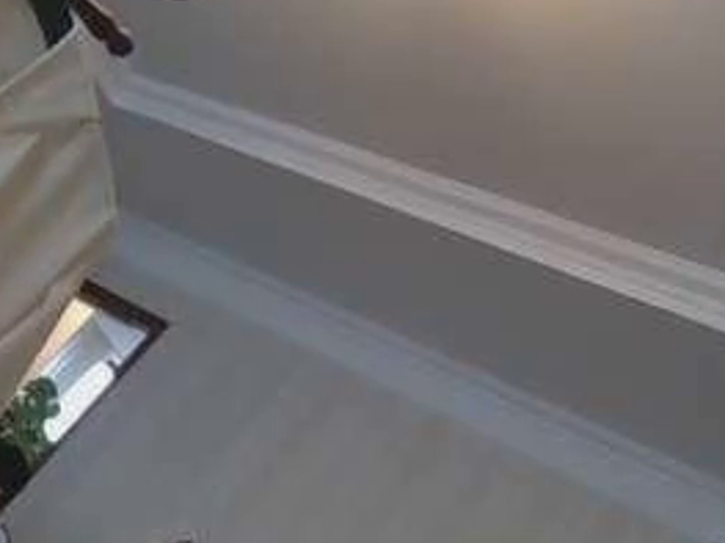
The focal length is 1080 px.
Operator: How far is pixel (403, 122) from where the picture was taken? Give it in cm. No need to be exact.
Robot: 337 cm
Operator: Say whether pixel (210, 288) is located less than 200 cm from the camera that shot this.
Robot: no
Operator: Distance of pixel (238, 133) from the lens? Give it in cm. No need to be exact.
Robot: 396 cm
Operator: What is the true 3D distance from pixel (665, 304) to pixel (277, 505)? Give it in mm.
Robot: 1827 mm
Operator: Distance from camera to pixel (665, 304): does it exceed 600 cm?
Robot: no
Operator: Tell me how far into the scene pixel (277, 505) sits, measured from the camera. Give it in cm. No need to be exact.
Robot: 413 cm
